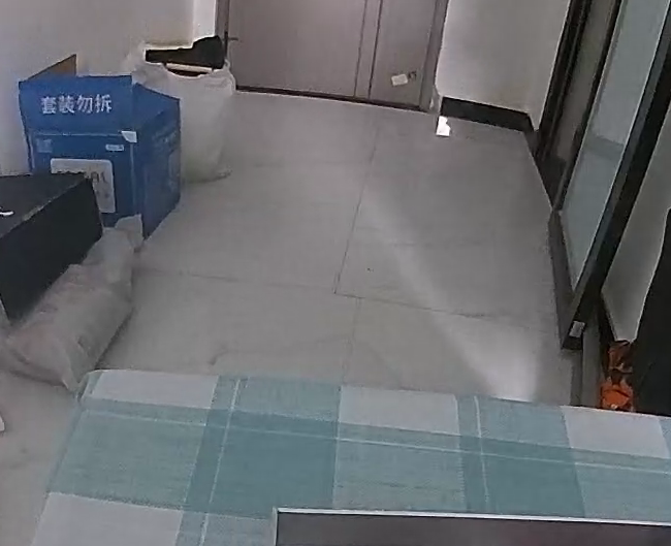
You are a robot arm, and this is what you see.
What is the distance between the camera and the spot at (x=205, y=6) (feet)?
7.6 feet
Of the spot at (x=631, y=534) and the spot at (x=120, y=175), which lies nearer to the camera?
the spot at (x=631, y=534)
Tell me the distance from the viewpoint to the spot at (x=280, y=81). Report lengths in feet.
8.2 feet
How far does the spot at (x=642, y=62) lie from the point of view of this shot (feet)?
3.5 feet
